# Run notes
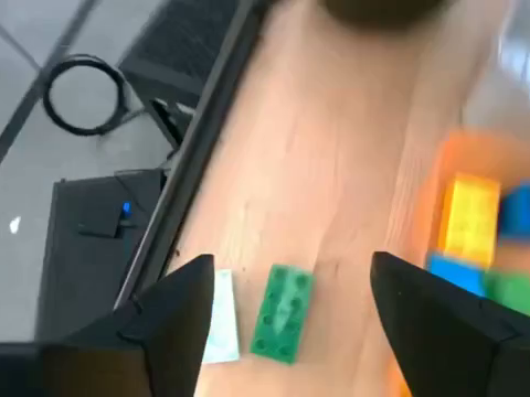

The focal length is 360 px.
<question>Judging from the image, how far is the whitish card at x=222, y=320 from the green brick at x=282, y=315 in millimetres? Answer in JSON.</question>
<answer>{"result_mm": 45}</answer>
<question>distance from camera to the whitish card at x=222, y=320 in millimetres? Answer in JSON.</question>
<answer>{"result_mm": 256}</answer>
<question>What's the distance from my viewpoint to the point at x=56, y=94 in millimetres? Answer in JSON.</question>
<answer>{"result_mm": 1451}</answer>
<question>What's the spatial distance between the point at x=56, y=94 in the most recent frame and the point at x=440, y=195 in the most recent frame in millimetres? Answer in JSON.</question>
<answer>{"result_mm": 1593}</answer>
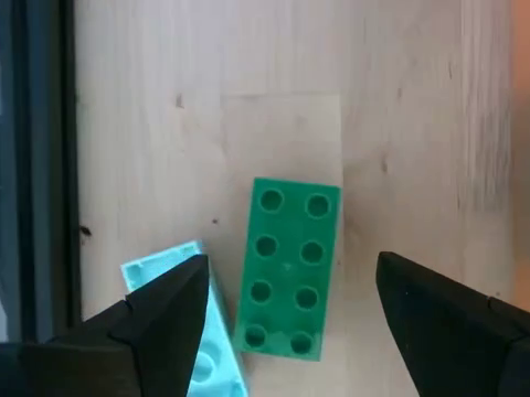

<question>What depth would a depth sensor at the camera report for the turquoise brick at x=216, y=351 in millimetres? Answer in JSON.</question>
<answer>{"result_mm": 134}</answer>
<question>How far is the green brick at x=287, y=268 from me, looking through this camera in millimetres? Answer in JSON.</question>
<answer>{"result_mm": 120}</answer>
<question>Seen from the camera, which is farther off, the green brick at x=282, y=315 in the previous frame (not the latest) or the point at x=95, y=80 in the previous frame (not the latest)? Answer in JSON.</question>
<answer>{"result": "point at x=95, y=80 in the previous frame (not the latest)"}</answer>
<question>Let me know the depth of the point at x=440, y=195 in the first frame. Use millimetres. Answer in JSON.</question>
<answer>{"result_mm": 284}</answer>
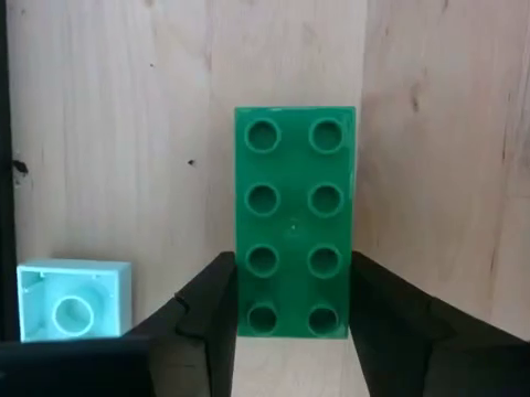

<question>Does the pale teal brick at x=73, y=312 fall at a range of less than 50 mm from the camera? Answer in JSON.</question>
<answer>{"result": false}</answer>
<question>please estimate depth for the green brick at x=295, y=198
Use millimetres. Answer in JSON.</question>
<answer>{"result_mm": 93}</answer>
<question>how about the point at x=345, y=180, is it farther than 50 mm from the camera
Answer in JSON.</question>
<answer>{"result": true}</answer>
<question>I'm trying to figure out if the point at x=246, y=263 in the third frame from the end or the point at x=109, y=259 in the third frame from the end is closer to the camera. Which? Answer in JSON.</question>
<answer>{"result": "point at x=246, y=263 in the third frame from the end"}</answer>
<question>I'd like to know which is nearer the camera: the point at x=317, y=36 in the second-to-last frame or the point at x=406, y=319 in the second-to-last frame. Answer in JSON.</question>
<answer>{"result": "point at x=406, y=319 in the second-to-last frame"}</answer>
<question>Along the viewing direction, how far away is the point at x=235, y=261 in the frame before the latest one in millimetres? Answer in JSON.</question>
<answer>{"result_mm": 145}</answer>
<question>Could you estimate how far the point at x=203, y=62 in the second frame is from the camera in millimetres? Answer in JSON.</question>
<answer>{"result_mm": 145}</answer>
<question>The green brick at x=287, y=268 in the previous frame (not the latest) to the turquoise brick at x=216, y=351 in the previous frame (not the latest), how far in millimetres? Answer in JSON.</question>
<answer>{"result_mm": 45}</answer>
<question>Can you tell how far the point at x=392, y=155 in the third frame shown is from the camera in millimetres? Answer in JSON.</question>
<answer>{"result_mm": 108}</answer>
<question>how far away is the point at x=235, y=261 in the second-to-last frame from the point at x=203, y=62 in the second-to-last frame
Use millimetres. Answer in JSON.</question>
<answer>{"result_mm": 82}</answer>
